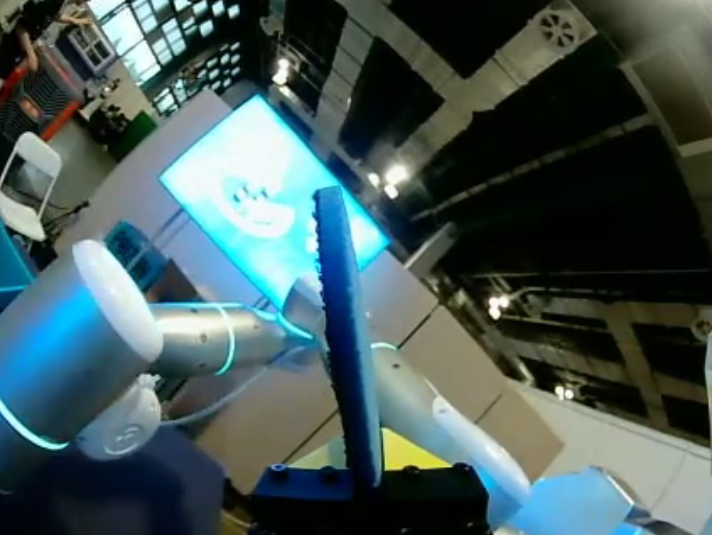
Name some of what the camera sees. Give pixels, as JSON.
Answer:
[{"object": "insole", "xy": [345, 336]}]

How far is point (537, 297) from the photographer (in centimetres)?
638.9

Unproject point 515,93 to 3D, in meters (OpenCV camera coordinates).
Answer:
(2.273, -2.589, 4.406)

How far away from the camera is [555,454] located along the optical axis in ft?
6.940

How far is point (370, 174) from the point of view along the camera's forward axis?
7.842 metres

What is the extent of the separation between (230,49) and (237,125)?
7.098 metres

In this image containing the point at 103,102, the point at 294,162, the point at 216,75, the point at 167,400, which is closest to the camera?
the point at 294,162

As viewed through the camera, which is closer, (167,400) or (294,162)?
(294,162)

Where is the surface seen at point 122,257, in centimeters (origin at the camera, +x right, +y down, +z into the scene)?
(-124.8, -7.6, 161.4)

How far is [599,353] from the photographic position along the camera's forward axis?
5785mm

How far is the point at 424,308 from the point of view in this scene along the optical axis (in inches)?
84.03

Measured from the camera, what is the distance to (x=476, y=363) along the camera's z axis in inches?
84.22

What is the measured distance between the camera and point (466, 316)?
7.367m

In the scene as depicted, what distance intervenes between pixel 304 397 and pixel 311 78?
685.1 centimetres

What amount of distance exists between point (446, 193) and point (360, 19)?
3719 mm

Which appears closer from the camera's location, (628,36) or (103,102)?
(628,36)

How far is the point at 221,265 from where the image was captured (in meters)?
2.054

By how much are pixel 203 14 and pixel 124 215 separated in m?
6.512
